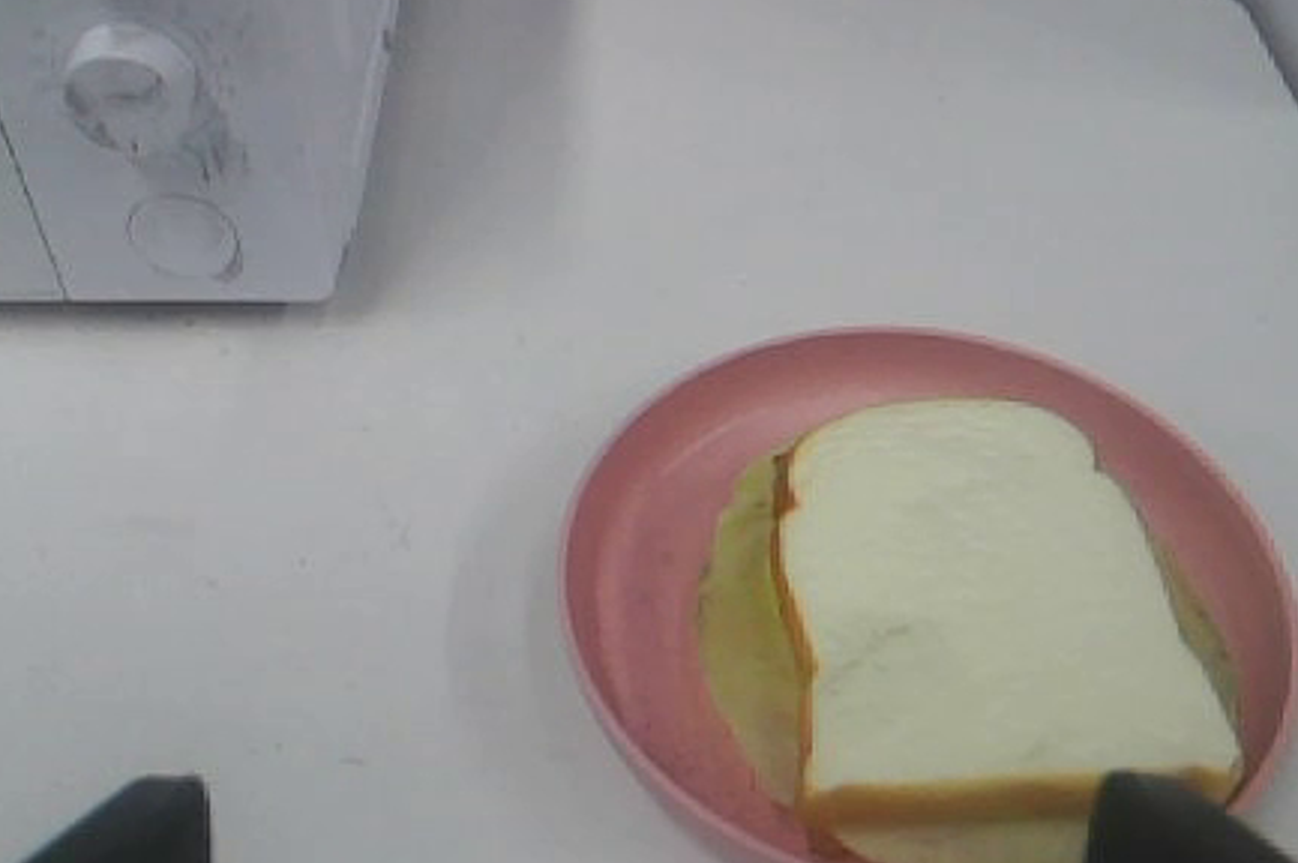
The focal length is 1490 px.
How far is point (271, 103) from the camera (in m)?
0.461
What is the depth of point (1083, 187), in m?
0.601
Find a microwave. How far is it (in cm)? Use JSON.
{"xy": [7, 64], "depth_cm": 45.0}
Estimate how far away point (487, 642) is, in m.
0.450
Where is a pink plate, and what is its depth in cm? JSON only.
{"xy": [640, 528], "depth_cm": 46.2}
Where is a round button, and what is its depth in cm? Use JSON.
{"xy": [181, 235], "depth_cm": 49.9}
